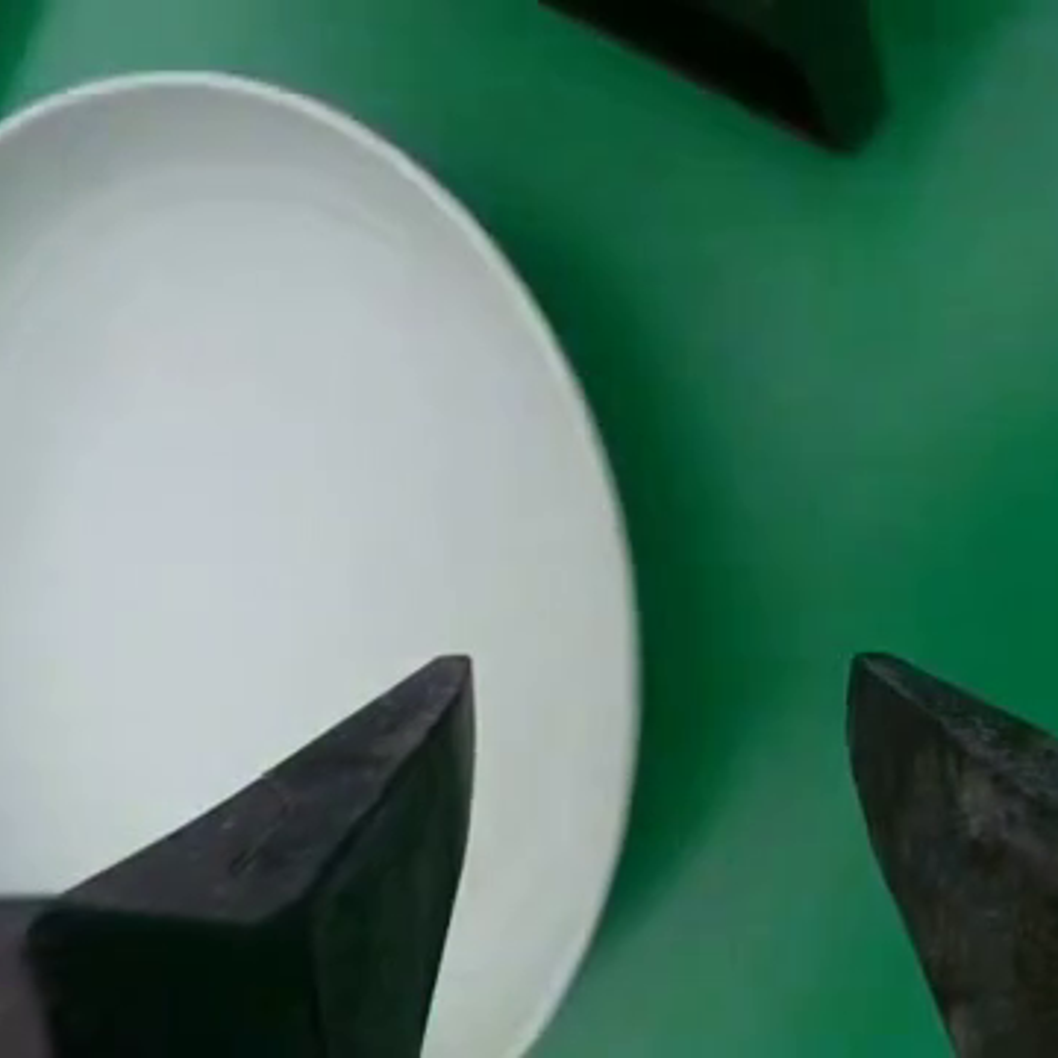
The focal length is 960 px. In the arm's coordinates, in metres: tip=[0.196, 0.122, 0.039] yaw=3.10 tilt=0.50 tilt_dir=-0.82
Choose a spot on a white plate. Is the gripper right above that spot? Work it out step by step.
White plate: at (204, 480)
Where the gripper would land: (759, 657)
Error right in the picture ≈ -0.113 m
Error up in the picture ≈ 0.031 m
Picture right, in the arm's axes = (cos(yaw), sin(yaw)) = (cos(3.10), sin(3.10)) = (-0.999, 0.042)
Picture up, in the arm's axes = (-sin(yaw), cos(yaw)) = (-0.042, -0.999)
Move = error right × picture right + error up × picture up = -0.113 × (-0.999, 0.042) + 0.031 × (-0.042, -0.999) = (0.112, -0.036) m
New position = tip + move = (0.196, 0.122) + (0.112, -0.036) = (0.308, 0.086) m
Length of the move = √(0.112² + (-0.036)²) = 0.118 m
Lined up (within 0.02 m)? 0.118 ≥ 0.02, so no
